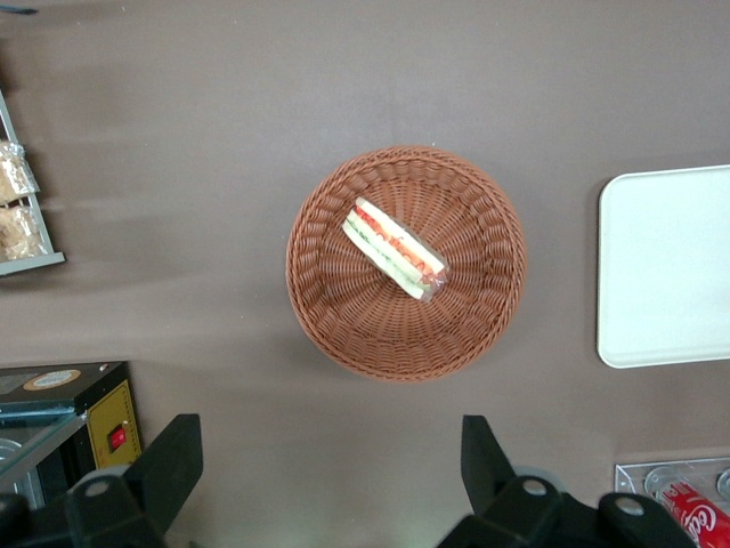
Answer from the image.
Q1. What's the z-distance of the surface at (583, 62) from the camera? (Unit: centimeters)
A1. 54.3 centimeters

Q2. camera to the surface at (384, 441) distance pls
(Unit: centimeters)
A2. 64.7 centimeters

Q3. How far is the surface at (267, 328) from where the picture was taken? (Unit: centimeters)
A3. 61.2 centimeters

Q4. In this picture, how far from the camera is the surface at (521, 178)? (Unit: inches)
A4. 22.5 inches

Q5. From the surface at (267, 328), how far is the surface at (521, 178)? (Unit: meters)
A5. 0.394 meters

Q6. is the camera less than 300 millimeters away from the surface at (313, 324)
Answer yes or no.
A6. no

